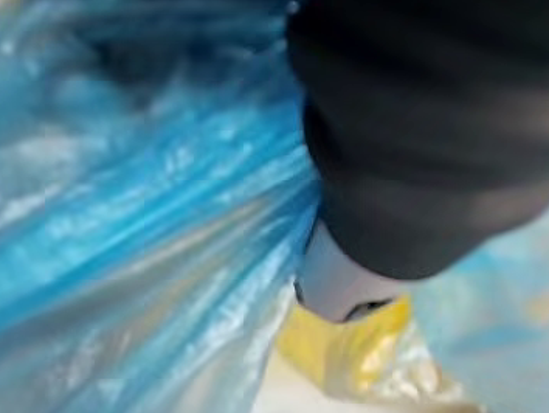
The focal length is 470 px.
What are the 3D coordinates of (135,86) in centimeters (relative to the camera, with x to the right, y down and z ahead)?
(-3.5, -3.0, 12.3)

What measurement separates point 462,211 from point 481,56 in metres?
0.027

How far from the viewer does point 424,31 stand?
6.7cm

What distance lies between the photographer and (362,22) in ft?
0.236

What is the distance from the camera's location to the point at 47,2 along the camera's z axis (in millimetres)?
121

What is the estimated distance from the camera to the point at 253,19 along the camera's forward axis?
0.397 feet

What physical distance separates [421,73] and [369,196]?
25 millimetres

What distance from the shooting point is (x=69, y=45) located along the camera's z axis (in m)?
0.125

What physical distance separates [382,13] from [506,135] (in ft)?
0.080

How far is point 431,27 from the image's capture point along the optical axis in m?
0.066

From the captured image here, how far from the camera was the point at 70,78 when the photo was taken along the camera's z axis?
12.5 cm

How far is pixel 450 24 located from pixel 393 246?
4.4 cm

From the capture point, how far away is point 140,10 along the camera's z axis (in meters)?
0.122

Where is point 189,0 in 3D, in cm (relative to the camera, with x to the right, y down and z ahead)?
(-2.0, -4.8, 11.8)

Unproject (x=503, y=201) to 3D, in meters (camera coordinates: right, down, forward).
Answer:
(0.038, -0.001, 0.080)

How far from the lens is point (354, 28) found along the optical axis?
73mm
